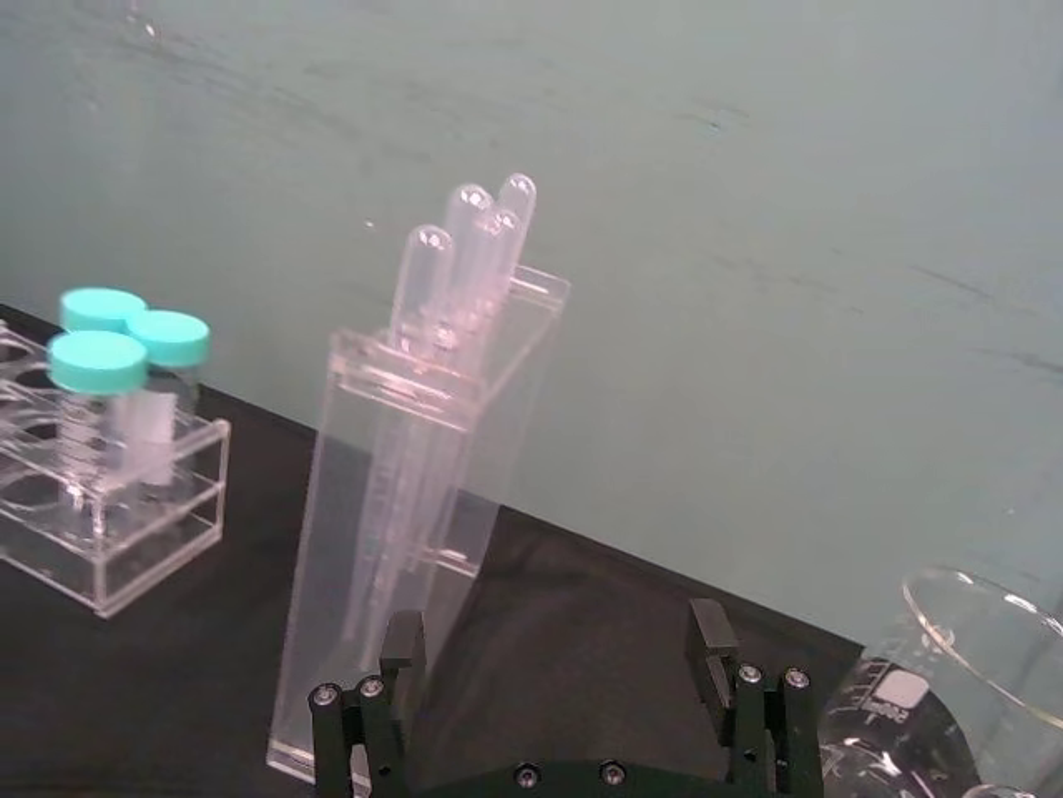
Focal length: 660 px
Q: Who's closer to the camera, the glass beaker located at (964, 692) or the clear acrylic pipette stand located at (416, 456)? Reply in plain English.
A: The clear acrylic pipette stand is closest.
